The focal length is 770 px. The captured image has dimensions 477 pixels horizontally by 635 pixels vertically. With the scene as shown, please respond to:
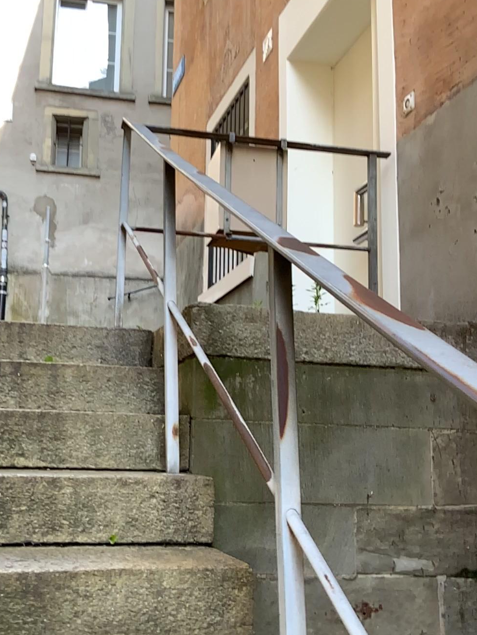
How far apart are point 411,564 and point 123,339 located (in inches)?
49.0

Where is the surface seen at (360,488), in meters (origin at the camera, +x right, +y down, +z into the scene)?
(0.38, 0.53, 2.40)

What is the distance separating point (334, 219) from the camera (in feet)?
16.3

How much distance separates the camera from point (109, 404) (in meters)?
2.42

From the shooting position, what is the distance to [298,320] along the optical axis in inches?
96.0

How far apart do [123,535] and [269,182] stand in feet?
6.44

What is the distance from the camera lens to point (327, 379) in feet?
7.99

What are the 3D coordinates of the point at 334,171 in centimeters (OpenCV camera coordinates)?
(62, -94, 505)

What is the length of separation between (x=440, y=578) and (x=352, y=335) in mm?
801

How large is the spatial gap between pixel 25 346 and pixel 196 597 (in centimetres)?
137

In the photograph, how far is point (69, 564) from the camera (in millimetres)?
1571

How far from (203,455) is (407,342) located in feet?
5.15

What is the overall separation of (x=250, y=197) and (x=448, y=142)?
35.1 inches

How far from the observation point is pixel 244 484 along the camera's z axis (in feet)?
7.61

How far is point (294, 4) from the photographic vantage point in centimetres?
473

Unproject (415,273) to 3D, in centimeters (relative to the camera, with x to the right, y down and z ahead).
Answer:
(75, -19, 334)

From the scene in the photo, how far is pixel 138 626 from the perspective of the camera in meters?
1.56

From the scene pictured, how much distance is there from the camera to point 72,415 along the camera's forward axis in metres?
2.31
